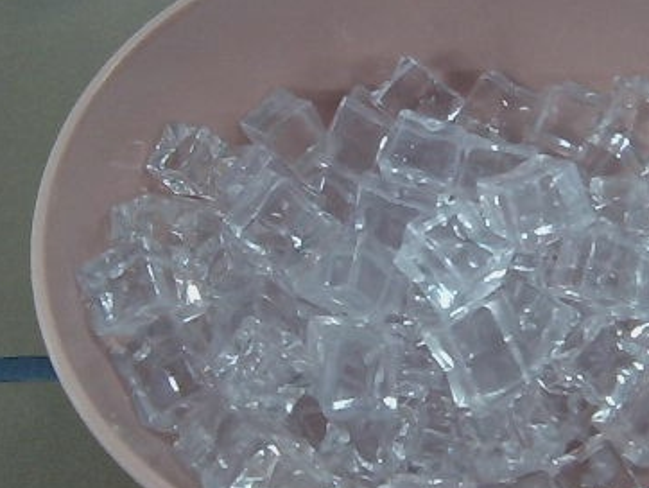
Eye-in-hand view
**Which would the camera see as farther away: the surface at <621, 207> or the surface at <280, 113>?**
The surface at <280, 113>.

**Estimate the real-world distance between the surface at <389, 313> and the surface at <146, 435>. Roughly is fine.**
3 inches.

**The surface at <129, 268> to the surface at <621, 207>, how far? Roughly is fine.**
6 inches.

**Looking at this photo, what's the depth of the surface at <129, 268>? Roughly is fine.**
9 inches.

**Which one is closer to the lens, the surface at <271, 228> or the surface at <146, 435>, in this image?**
The surface at <146, 435>.

